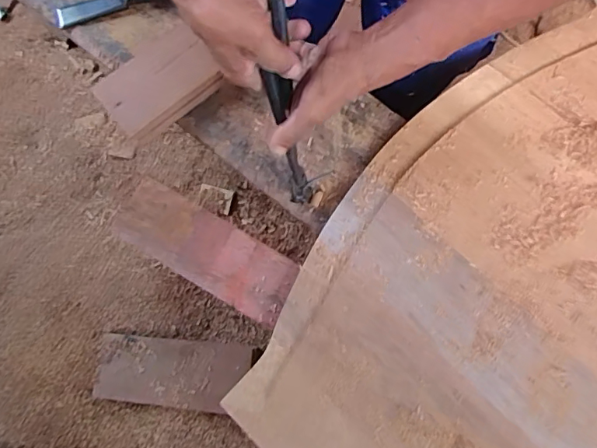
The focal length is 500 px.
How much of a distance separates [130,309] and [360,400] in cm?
36.0

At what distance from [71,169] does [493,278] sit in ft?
2.107

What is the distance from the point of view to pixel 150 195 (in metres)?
0.593

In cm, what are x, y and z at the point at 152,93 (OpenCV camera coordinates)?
(-17.1, -15.3, 59.0)

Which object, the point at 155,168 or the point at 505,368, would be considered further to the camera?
the point at 155,168

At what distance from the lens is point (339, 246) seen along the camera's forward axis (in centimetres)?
55.7

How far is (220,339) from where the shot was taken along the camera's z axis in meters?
0.673

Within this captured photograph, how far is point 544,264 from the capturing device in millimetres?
524

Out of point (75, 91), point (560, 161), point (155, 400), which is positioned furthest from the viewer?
point (75, 91)

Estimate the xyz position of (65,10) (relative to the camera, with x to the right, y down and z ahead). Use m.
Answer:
(-0.296, -0.272, 0.643)

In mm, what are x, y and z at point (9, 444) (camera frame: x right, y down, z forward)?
(-361, 276, 634)

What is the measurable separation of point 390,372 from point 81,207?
0.528 m

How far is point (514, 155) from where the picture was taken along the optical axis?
22.23 inches

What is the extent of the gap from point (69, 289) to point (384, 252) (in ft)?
1.484

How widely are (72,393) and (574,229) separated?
2.130 feet

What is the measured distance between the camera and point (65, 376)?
2.175ft

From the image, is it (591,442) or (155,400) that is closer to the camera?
(591,442)

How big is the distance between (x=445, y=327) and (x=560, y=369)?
4.81 inches

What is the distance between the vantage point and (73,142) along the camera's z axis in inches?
31.95

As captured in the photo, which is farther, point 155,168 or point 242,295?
point 155,168

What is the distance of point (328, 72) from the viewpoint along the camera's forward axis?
44.6 centimetres

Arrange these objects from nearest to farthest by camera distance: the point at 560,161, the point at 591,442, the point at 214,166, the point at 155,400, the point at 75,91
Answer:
the point at 591,442 → the point at 560,161 → the point at 155,400 → the point at 214,166 → the point at 75,91

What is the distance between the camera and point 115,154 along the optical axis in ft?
2.553
